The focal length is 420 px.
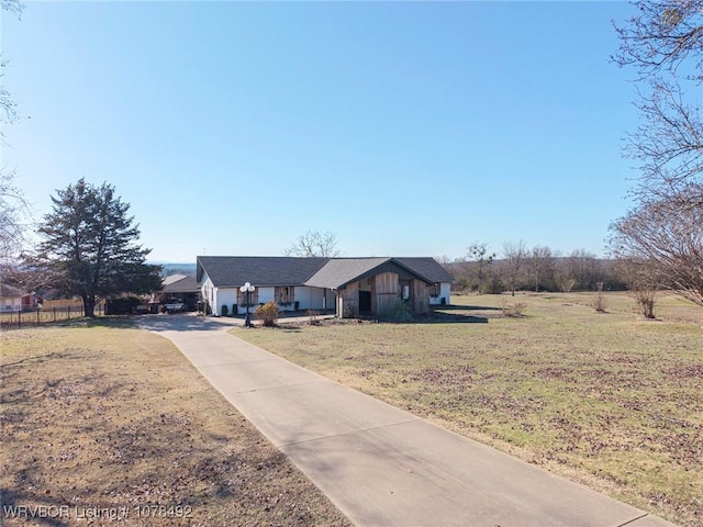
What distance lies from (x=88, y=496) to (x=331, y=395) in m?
4.87

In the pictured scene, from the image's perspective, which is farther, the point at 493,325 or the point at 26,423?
the point at 493,325

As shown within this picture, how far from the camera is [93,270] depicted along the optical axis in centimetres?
3173

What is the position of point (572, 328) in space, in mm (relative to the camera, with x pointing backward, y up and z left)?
(-21453, -3337, -11301)

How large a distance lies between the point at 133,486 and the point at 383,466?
3019 mm

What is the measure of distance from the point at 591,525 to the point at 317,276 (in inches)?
1138

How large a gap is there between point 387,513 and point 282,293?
28408mm

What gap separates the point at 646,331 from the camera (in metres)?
20.9

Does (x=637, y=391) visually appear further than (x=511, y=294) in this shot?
No

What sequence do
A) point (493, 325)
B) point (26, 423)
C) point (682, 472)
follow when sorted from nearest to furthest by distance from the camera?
point (682, 472) < point (26, 423) < point (493, 325)

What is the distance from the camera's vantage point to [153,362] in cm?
1286

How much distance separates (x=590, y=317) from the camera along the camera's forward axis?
2742 cm

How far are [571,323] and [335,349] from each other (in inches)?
627

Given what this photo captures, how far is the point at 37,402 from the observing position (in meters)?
8.27

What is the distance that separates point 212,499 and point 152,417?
11.4ft

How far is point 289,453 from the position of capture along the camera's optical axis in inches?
230

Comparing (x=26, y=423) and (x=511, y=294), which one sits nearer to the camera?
(x=26, y=423)

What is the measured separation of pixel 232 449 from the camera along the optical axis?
19.8ft

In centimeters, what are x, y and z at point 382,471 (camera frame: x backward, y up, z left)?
(-527, -261, -39)

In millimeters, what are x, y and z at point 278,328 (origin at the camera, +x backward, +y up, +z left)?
(-22156, -3446, 3852)

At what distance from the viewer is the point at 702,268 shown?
10805 mm

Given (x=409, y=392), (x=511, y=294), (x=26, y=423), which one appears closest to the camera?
(x=26, y=423)

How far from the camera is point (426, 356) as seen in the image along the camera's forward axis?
1370 cm
